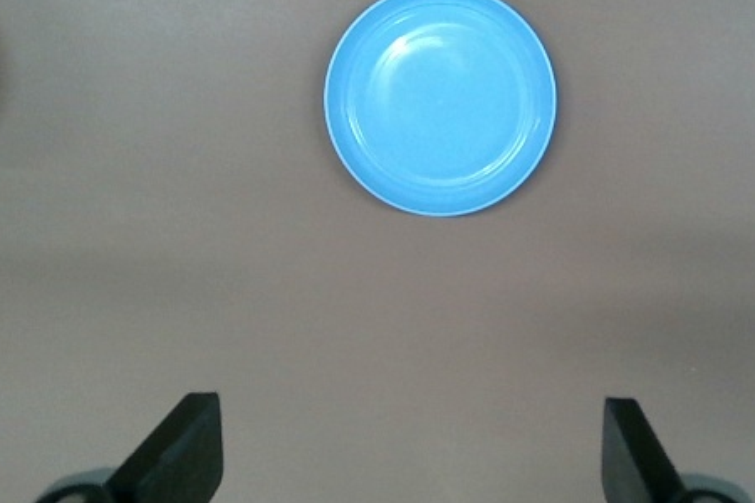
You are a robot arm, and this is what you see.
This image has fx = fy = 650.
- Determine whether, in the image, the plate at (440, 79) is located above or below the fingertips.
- above
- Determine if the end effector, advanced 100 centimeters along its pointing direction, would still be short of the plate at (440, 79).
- no
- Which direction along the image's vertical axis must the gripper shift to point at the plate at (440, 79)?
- up
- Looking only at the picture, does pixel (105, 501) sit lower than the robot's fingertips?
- yes
